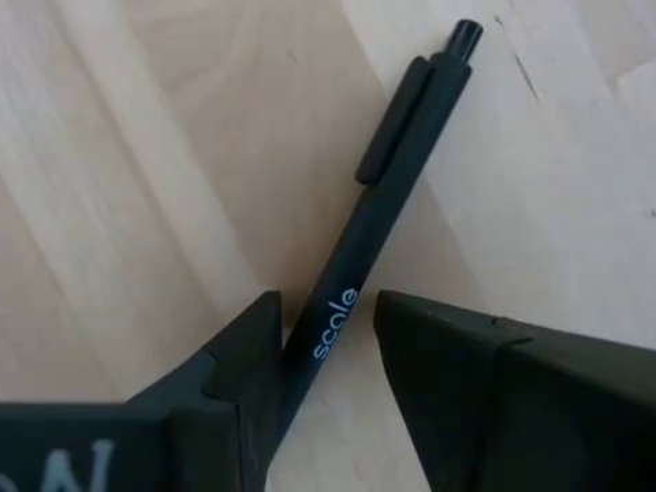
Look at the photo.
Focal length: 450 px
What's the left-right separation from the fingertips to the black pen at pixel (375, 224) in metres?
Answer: The sideways correction needed to align the end effector with the black pen at pixel (375, 224) is 0.009 m right.
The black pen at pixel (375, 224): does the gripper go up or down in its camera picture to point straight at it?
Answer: As shown by the wrist cam, the gripper reaches the black pen at pixel (375, 224) in aim by moving up.
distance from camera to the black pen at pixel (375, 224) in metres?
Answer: Relative to the camera, the black pen at pixel (375, 224) sits at a depth of 0.100 m.
